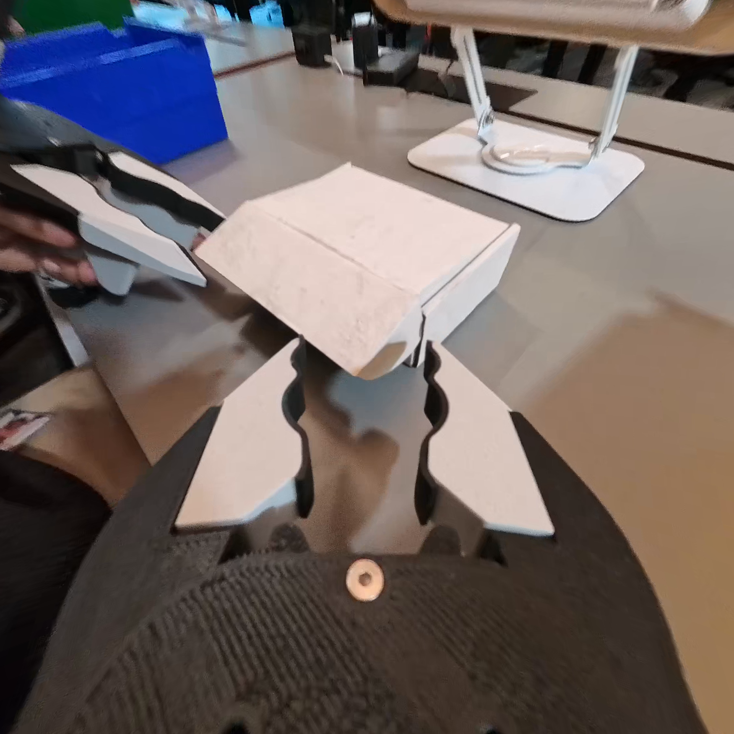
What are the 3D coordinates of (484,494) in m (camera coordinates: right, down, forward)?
(0.026, 0.028, 0.067)

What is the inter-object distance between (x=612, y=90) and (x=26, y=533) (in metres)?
0.522

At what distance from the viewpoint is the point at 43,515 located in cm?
19.9

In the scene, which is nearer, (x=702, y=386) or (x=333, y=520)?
(x=333, y=520)

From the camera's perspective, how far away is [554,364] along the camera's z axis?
205mm

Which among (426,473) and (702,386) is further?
(702,386)

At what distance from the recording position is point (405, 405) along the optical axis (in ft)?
0.633

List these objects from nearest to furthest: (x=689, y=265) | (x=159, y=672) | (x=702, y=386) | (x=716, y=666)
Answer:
(x=159, y=672) → (x=716, y=666) → (x=702, y=386) → (x=689, y=265)

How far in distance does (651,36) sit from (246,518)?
0.335 m

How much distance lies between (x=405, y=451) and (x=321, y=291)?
0.334ft

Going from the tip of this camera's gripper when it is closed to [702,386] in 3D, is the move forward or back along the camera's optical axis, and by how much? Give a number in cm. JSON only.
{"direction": "forward", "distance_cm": 3.7}

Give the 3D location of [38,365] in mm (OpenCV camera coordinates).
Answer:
(-1198, -6, 1124)

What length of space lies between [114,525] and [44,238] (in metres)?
0.226

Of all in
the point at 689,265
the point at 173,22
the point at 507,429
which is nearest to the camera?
the point at 507,429

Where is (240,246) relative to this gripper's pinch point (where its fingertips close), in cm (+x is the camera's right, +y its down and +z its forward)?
(-8.1, -6.2, 4.3)

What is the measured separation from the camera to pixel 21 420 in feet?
0.946

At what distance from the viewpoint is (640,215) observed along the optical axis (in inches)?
11.48

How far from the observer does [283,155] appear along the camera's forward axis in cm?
40.4

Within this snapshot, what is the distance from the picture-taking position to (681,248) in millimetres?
262

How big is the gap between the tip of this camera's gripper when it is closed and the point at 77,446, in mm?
291

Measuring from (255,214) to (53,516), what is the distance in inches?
9.37

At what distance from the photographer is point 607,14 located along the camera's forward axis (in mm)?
191

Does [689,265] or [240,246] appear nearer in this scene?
[240,246]

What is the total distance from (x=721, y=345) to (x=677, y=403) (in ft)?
0.217

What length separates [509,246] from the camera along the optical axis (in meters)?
0.210

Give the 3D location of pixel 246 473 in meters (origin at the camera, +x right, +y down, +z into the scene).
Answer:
(-0.028, 0.025, 0.071)

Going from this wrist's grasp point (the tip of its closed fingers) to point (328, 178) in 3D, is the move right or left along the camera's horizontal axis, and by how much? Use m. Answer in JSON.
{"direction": "left", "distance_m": 0.030}
